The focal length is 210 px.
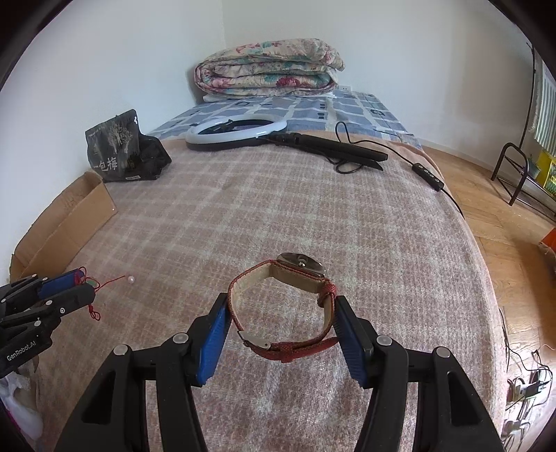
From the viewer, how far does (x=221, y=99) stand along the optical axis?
3.015 ft

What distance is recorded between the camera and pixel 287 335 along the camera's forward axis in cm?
15.7

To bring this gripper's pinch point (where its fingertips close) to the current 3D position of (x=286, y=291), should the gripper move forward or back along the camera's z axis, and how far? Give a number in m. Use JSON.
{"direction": "forward", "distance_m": 0.054}

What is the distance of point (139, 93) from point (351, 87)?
1260 millimetres

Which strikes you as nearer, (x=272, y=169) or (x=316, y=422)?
(x=316, y=422)

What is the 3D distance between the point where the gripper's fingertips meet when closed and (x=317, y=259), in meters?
0.085

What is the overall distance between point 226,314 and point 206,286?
0.097 m

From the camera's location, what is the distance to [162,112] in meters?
0.751

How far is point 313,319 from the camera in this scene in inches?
6.49

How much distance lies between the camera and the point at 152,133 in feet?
2.230

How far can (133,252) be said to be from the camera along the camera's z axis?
0.729 ft

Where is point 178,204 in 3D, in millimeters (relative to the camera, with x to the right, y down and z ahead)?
(-146, -53, 280)

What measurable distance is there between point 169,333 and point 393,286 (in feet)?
0.683

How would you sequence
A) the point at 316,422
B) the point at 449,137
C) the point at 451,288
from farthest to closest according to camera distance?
the point at 449,137 > the point at 451,288 > the point at 316,422

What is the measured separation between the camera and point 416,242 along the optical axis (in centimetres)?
20.7

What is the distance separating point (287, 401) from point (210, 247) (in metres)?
0.168

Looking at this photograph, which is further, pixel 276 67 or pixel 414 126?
pixel 414 126

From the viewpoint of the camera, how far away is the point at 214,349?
0.081 metres

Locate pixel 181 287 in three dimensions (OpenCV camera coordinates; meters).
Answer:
(-0.095, 0.044, 0.190)

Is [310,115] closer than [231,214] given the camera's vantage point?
No

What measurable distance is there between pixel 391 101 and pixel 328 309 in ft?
5.213

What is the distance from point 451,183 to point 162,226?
1.348 meters

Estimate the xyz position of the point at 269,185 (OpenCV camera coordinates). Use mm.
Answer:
(-15, -80, 298)

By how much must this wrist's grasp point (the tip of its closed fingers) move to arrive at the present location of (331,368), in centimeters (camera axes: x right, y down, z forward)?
(3.8, 5.8, 0.7)

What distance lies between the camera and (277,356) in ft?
0.305

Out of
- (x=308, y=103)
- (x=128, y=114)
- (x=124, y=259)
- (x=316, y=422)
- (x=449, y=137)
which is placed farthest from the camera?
(x=449, y=137)

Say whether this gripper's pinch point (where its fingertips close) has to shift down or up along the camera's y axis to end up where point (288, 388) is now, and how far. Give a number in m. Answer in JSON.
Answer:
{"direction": "down", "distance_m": 0.070}
